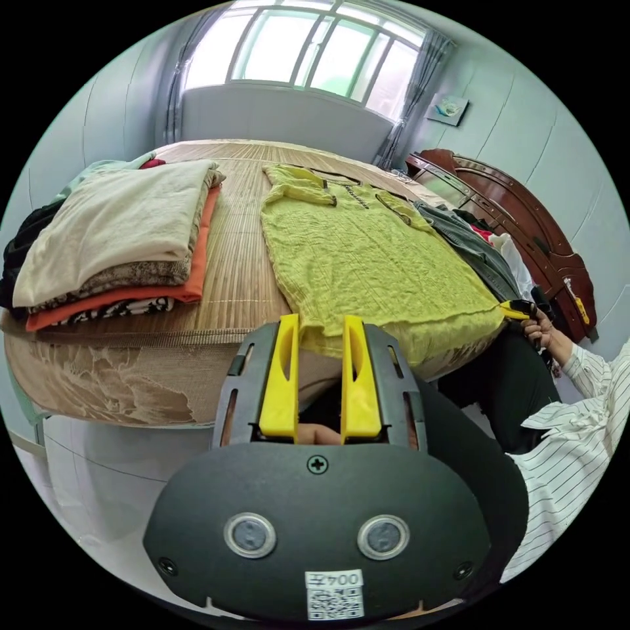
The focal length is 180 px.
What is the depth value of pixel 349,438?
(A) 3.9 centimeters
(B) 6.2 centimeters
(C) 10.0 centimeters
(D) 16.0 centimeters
(B) 6.2 centimeters
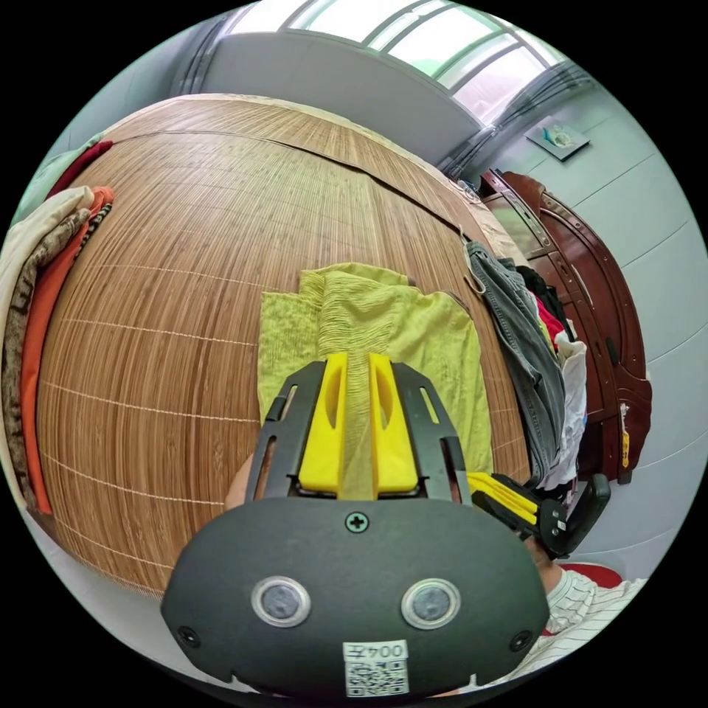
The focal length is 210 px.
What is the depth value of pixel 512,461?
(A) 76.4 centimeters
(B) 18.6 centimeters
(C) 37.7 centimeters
(C) 37.7 centimeters
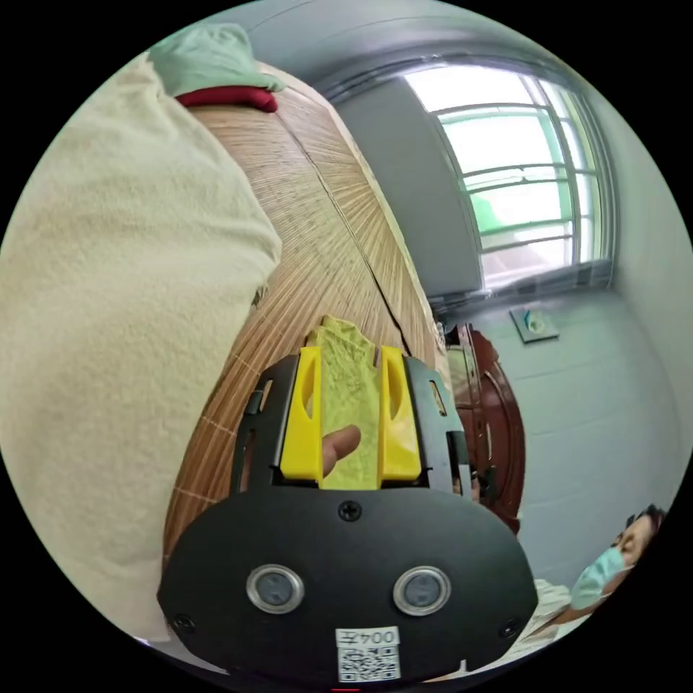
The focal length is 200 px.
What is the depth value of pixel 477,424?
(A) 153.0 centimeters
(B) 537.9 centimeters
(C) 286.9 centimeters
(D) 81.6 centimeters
(A) 153.0 centimeters
